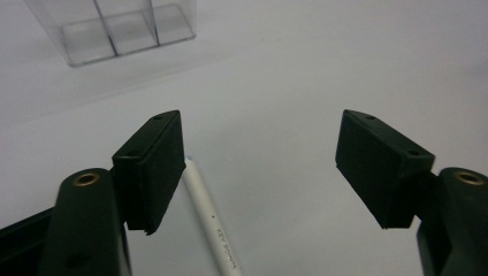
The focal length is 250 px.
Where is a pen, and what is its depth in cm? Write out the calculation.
Position in the image: (210, 224)
Opposite edges: (200, 222), (217, 215)
Size in the image = √((217 - 200)² + (222 - 215)²) = 18 px
Actual size ≈ 1.4 cm
Depth = focal length × actual size / size in the image = 250 × 1.4 / 18 = 19.4 cm
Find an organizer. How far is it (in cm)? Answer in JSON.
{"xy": [115, 29], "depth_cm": 22.3}
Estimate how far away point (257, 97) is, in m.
0.250
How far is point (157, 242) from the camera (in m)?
0.181
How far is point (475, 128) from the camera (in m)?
0.272
